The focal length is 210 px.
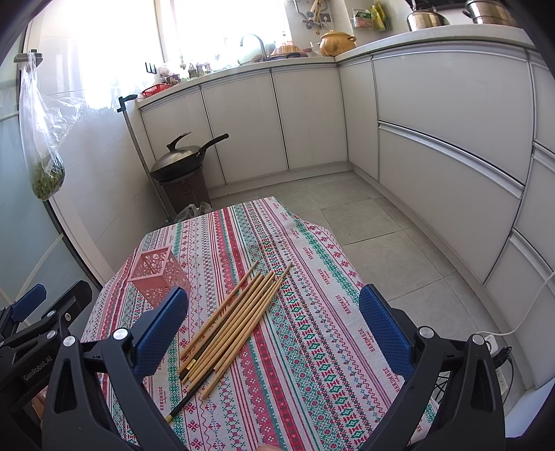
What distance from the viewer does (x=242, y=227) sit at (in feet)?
1.741

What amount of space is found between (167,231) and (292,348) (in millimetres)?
507

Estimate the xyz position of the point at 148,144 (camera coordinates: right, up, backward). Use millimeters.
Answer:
(-765, 516, -1066)

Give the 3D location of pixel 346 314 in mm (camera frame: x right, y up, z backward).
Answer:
(108, -126, -288)

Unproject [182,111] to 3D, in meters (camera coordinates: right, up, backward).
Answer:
(-0.523, 0.675, -1.009)

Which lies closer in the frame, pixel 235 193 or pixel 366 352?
pixel 366 352

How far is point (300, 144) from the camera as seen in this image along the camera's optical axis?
1216 mm

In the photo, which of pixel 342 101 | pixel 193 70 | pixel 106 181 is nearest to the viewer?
pixel 106 181

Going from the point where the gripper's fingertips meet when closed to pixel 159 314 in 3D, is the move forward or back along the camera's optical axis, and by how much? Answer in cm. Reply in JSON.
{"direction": "back", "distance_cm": 4.9}

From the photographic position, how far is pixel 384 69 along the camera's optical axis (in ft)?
1.938

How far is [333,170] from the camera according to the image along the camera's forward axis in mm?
1337

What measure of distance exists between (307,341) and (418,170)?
2.358 feet

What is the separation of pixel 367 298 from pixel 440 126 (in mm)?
679

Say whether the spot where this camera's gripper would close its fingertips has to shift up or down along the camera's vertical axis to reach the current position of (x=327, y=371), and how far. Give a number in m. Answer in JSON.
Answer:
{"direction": "down", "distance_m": 0.147}

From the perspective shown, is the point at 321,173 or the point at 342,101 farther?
the point at 321,173

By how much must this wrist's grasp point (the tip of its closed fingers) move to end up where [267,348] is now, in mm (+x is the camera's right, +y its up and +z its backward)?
(-10, -132, -142)

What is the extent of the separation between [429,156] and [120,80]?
1476mm

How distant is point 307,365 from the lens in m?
0.239

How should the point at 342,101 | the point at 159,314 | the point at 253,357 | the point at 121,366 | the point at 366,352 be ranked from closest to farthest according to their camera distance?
the point at 121,366 < the point at 159,314 < the point at 366,352 < the point at 253,357 < the point at 342,101

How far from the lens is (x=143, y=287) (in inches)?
12.06

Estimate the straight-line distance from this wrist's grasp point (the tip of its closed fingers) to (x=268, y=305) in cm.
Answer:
21.8

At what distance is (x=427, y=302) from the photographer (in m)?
0.503

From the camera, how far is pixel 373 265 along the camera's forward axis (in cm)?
68.3

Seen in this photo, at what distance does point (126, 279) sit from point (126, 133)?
819mm

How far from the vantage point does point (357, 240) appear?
807 mm

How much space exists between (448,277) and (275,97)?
3.913 ft

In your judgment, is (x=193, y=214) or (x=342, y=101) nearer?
(x=193, y=214)
